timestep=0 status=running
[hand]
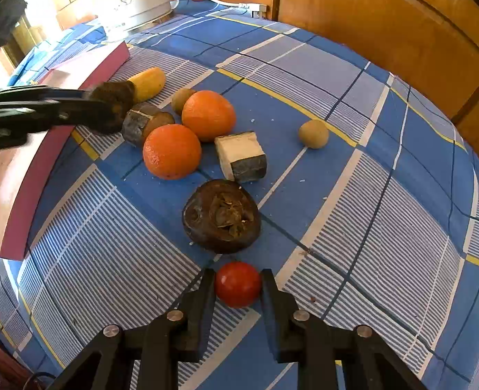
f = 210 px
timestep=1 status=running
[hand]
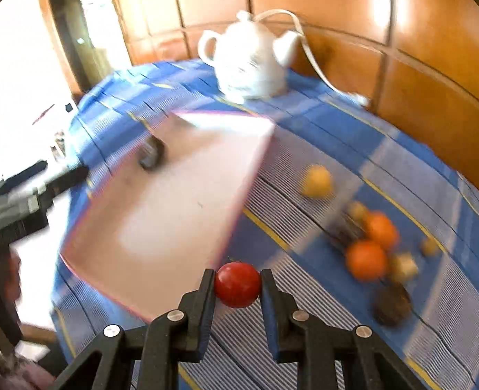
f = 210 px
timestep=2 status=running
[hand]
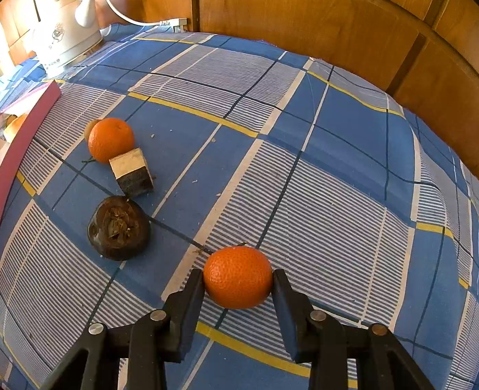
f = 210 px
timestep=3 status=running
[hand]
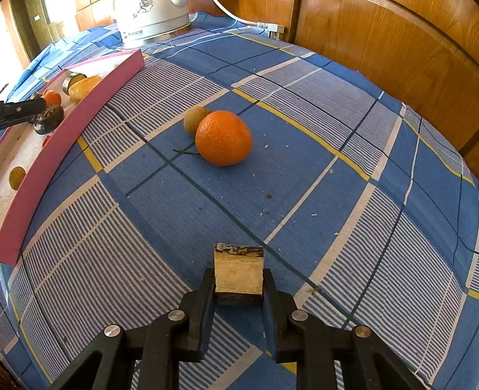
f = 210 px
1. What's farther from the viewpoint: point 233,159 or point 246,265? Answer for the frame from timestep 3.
point 233,159
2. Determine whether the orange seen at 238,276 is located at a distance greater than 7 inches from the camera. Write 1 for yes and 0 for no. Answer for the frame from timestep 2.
0
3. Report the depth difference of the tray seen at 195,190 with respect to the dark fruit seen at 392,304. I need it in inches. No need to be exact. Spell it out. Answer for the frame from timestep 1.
five inches
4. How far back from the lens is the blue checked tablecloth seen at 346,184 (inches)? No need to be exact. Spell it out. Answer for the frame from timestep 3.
six inches
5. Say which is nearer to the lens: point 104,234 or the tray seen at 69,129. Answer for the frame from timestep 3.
point 104,234
